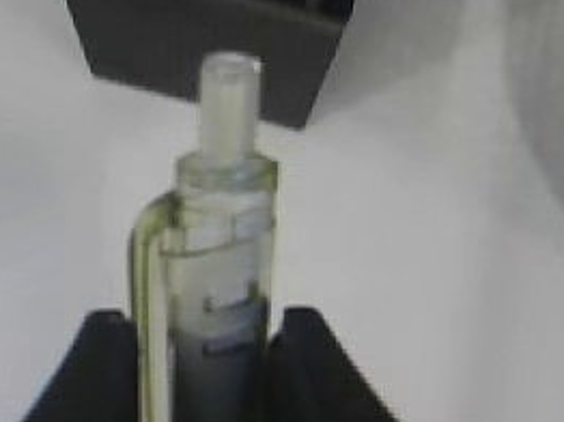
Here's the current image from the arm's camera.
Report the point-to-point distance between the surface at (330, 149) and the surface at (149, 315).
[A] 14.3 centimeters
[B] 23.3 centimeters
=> B
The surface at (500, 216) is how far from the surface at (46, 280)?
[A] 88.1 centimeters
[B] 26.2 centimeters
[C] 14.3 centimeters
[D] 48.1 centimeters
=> C
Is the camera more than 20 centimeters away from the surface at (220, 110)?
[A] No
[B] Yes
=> A
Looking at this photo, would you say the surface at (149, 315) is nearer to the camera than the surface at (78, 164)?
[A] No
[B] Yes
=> B
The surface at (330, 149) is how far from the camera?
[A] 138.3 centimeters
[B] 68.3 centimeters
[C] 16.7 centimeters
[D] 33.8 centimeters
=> D
